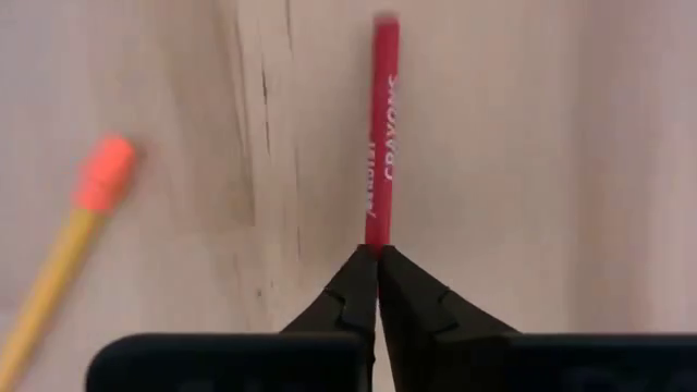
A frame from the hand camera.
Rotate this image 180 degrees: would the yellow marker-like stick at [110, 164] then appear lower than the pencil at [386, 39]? no
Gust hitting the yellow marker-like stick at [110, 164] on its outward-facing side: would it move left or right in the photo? right
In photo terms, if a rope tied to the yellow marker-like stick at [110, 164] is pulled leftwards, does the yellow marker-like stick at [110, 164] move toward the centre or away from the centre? away from the centre
